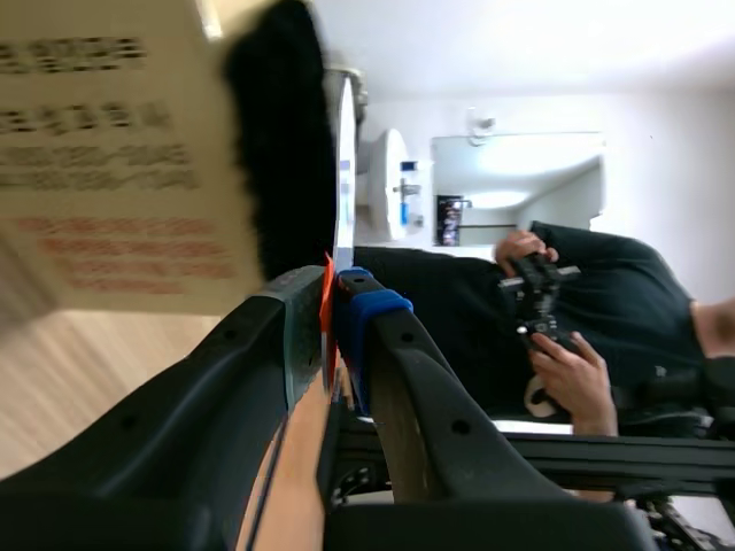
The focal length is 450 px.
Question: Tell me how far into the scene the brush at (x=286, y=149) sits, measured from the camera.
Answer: Maybe 13 cm.

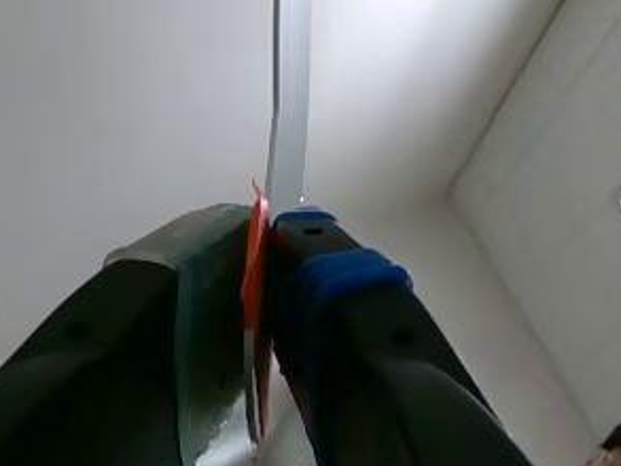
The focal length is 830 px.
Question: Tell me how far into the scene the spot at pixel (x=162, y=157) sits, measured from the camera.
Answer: Maybe 190 cm.

